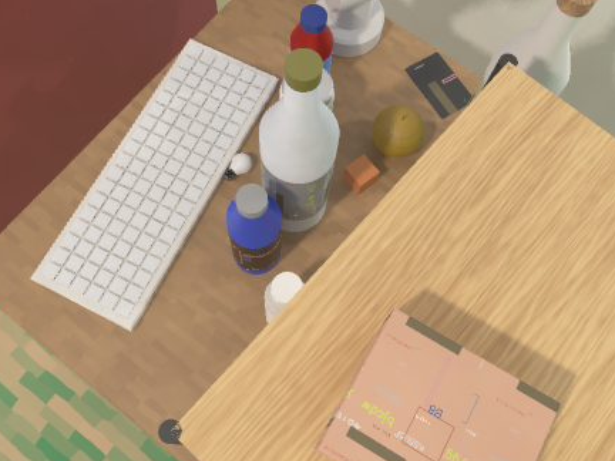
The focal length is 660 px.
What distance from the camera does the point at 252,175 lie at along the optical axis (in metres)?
0.802

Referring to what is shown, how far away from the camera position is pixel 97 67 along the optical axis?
99.7cm

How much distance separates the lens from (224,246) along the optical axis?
772 mm

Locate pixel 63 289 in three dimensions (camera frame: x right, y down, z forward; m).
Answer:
(-0.271, 0.065, 0.734)

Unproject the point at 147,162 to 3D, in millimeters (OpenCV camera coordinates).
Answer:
(-192, -81, 786)

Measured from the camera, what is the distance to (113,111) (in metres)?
1.115

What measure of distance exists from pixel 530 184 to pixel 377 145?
34.1 cm

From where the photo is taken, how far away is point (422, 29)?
1302mm

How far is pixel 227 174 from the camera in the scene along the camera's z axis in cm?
78.3

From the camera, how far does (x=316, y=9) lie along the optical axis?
710 millimetres

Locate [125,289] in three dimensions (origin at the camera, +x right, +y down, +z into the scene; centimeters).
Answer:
(-20.2, 6.5, 73.7)

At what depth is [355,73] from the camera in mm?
854

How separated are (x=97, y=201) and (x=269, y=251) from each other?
0.737ft

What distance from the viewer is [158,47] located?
1.109m
